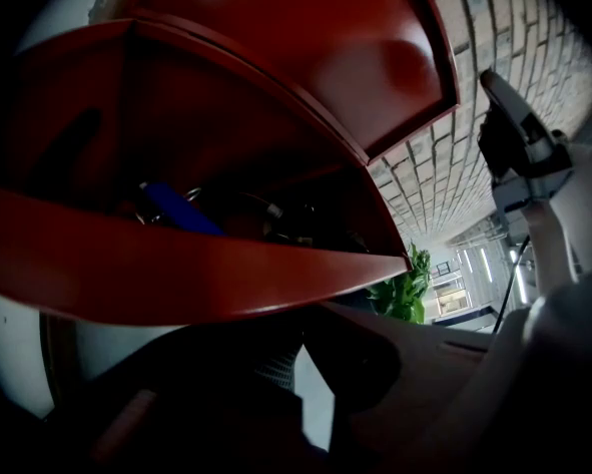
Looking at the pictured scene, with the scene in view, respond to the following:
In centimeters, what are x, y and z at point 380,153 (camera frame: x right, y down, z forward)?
(13.3, -13.3, 20.1)

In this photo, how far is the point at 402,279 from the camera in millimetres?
513

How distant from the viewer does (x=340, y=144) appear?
0.553 feet

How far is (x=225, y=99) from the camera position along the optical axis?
0.106 m

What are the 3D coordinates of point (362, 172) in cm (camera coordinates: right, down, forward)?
(10.0, -9.8, 20.6)

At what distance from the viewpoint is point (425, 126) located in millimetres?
147

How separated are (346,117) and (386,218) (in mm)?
141

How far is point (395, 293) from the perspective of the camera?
516 mm

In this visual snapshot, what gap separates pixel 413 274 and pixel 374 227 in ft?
1.799

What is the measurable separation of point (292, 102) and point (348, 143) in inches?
3.74

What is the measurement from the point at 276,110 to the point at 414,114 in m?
0.200

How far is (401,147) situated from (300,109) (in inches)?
9.35

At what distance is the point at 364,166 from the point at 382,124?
0.069 meters

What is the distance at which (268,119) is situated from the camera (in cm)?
13.7

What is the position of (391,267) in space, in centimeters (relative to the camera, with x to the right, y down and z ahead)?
(6.8, 2.2, 9.7)

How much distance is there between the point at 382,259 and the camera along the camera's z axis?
88 millimetres

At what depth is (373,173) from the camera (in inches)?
12.03

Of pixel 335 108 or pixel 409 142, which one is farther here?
pixel 409 142

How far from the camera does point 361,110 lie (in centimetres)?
14.6
